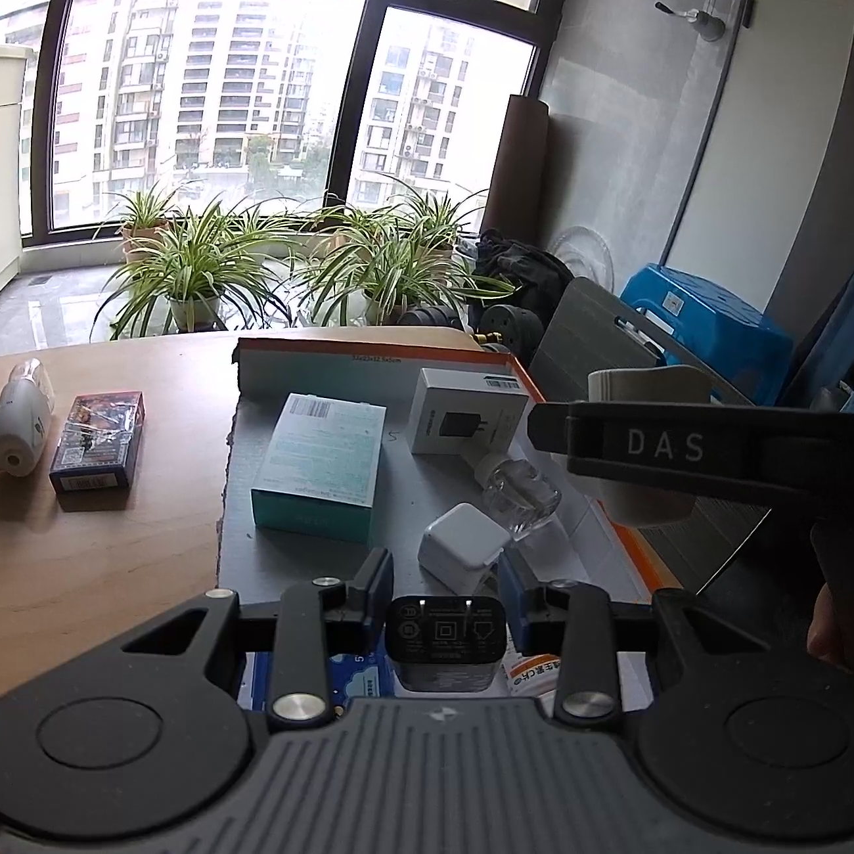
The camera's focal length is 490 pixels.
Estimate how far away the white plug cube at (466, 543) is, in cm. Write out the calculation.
True span ≈ 4.6 cm
Edge pixels: (438, 580), (487, 516)
Span in pixels = √((487 − 438)² + (580 − 516)²) = 81 px
Distance from the camera = focal length × true span / span in pixels = 490 × 4.6 / 81 = 27.8 cm
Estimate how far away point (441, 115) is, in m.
1.605
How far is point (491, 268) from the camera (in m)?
1.399
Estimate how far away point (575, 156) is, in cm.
148.2
